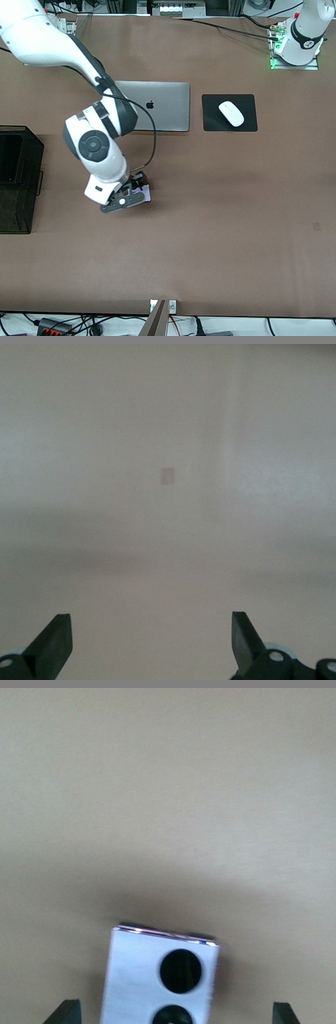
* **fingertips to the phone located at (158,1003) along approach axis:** 60 mm.
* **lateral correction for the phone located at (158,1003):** Left.
